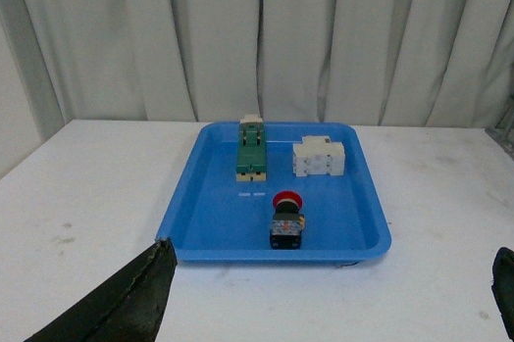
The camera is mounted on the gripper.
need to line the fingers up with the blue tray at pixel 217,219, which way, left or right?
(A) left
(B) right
A
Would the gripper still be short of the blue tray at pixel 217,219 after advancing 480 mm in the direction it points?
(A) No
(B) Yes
A
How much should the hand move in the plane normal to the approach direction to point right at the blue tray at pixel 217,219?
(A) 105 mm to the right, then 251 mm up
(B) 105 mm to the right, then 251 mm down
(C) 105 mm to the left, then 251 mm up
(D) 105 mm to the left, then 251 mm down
D
